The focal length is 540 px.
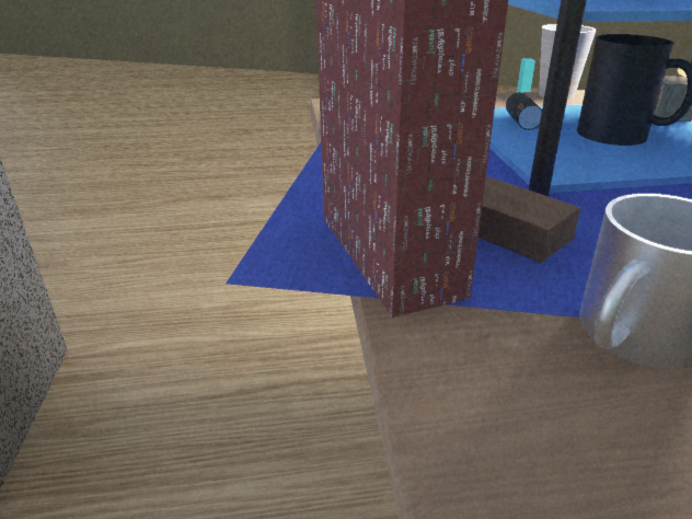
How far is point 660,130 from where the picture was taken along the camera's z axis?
0.671 m

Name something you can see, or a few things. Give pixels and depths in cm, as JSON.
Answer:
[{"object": "box", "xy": [407, 127], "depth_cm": 29.6}, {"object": "mug", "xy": [630, 89], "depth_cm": 59.2}]

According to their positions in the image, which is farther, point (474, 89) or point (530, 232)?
point (530, 232)

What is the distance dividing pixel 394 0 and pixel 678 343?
251mm

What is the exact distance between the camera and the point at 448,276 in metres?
0.362

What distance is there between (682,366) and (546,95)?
0.873 ft

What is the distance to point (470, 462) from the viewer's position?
10.49 inches

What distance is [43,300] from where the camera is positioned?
1.186 m

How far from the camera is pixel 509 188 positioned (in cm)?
46.6

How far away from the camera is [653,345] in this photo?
0.312 meters

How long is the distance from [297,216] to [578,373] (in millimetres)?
277

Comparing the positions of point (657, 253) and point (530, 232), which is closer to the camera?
point (657, 253)

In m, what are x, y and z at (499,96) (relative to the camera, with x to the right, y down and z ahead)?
(0.247, -0.261, 0.845)

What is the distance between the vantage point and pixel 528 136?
655 millimetres

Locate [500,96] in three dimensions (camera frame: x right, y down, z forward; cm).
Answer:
(24.9, -26.1, 84.5)

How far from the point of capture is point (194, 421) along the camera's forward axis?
111.1cm

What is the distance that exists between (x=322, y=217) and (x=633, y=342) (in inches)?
10.84
